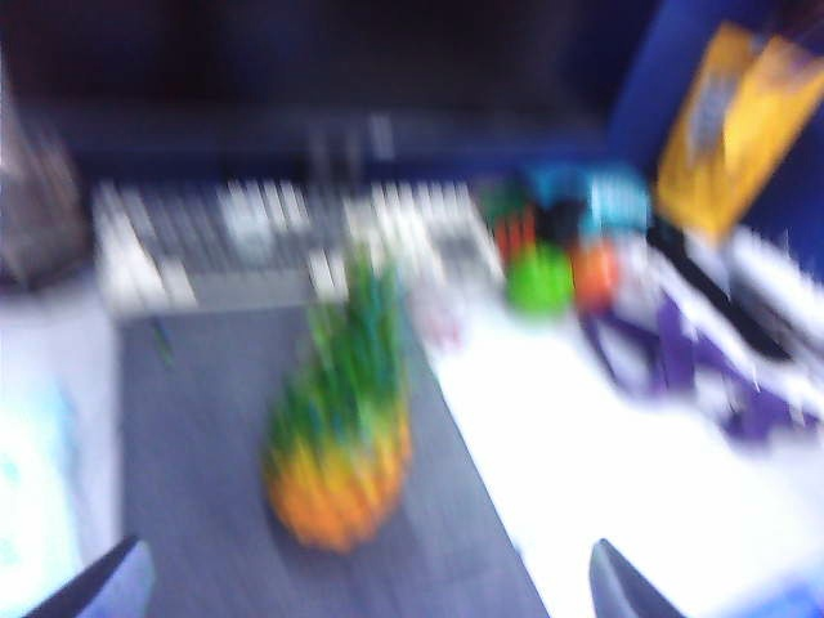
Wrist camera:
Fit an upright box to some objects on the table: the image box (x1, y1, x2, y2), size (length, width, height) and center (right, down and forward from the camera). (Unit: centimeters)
- orange toy: [264, 402, 411, 554]; [9.3, 4.1, 12.3]; [-5.5, 13.2, 41.4] cm

